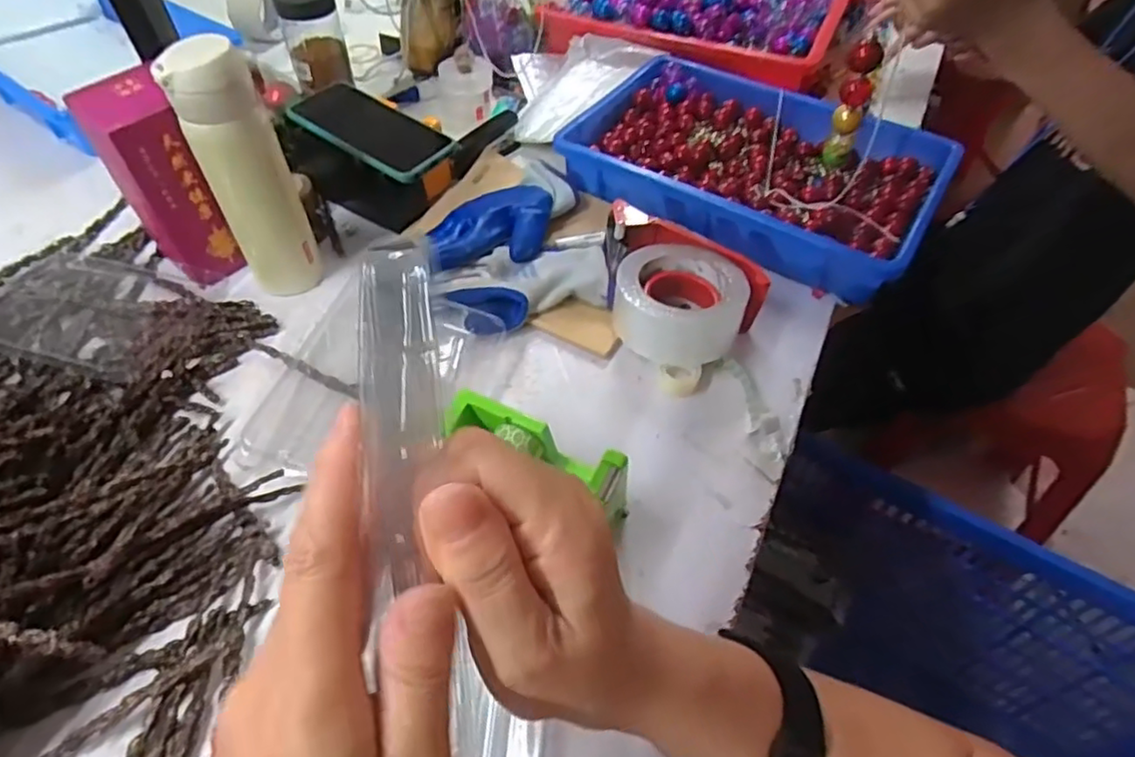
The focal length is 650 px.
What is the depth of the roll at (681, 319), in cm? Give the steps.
Edges: (681, 244), (681, 394)
True size ≈ 13.1 cm
Apparent size = 394 - 244 = 150 px
Distance from the camera = focal length · true size / apparent size = 650 · 13.1 / 150 = 56.8 cm
